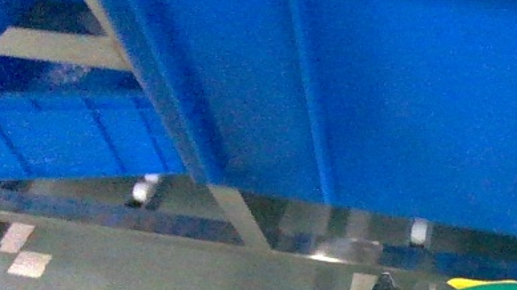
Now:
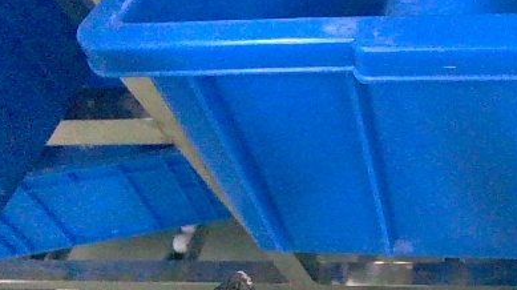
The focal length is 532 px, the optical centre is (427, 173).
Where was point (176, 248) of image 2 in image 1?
[135, 195]
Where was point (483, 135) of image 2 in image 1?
[432, 62]
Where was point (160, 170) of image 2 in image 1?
[127, 111]
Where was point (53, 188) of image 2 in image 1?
[13, 113]
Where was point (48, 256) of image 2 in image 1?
[1, 185]
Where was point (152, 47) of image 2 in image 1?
out of view
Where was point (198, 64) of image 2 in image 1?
out of view
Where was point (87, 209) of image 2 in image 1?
[47, 142]
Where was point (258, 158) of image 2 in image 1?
[188, 64]
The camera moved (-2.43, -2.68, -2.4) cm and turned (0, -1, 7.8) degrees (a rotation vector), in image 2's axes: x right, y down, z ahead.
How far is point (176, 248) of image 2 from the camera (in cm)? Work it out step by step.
In image 1: (135, 195)
Lens distortion: small
Without the rotation = (135, 195) rotated by (0, 1, -7.8) degrees = (153, 233)
Shift in x = 153 - 176 = -23 px
Pixels from centre = 153 - 427 = -274 px
Depth = (focal length · move right - pixels from centre · move ahead) / shift = (532 · (-2.43) - (-274) · (-2.4)) / (-23) = (-1292.76 - 657.6) / (-23) = -1950.36 / (-23) = 84.8 cm
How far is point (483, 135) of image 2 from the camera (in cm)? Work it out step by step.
In image 1: (432, 62)
Lens distortion: small
Without the rotation = (432, 62) rotated by (0, 1, -7.8) degrees = (426, 62)
Shift in y = 62 - 135 = -73 px
Pixels from centre = 62 - 173 = -111 px
Depth = (focal length · move down - pixels from centre · move ahead) / shift = (532 · (-2.68) - (-111) · (-2.4)) / (-73) = (-1425.76 - 266.4) / (-73) = -1692.16 / (-73) = 23.2 cm
